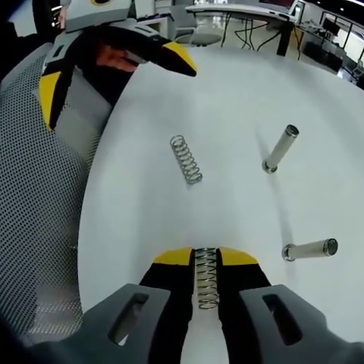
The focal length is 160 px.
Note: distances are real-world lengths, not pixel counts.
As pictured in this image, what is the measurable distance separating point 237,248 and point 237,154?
94mm

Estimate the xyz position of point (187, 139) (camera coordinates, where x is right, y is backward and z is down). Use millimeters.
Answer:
(6, -174, -47)

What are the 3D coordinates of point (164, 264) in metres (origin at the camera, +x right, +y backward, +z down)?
(-0.011, -0.083, 0.047)

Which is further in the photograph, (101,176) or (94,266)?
(101,176)

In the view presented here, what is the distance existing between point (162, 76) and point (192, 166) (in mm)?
210

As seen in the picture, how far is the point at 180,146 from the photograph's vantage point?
0.543 ft

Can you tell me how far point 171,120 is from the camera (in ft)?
0.623

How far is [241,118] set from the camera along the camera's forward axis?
18.3cm

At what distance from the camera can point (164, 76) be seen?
250mm

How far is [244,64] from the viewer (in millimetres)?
266

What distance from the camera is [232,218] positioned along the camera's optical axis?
0.130 meters

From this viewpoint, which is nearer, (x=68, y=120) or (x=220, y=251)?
(x=220, y=251)

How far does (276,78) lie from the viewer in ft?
0.777

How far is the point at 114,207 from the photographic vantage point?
5.72 inches

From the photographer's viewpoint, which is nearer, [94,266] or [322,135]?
[94,266]

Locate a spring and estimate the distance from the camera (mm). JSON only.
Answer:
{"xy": [206, 277], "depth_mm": 108}

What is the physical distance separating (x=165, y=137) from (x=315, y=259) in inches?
8.08

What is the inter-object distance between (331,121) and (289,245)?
0.791 feet

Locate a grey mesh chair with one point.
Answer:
(33,196)
